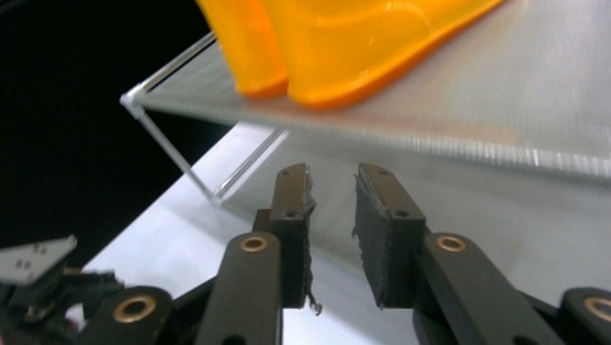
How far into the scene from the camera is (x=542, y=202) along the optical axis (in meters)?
0.292

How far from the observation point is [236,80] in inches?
9.31

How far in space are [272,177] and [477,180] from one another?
26.1cm

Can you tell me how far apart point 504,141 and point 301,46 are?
4.24 inches

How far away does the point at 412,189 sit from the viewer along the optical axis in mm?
359

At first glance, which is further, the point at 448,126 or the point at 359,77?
the point at 359,77

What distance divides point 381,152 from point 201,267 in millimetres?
269

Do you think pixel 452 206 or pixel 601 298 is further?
pixel 452 206

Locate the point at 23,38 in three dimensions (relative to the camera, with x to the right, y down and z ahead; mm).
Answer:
(-784, -372, 904)

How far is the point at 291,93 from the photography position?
198mm

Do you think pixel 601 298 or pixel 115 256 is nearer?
pixel 601 298

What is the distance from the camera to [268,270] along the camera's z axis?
6.3 cm

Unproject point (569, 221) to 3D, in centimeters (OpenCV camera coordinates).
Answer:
(22.0, 4.1, 27.2)

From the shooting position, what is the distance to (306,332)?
0.982 ft

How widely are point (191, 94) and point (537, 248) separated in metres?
0.326

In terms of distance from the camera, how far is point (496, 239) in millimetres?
285

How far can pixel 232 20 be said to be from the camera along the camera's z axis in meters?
0.206
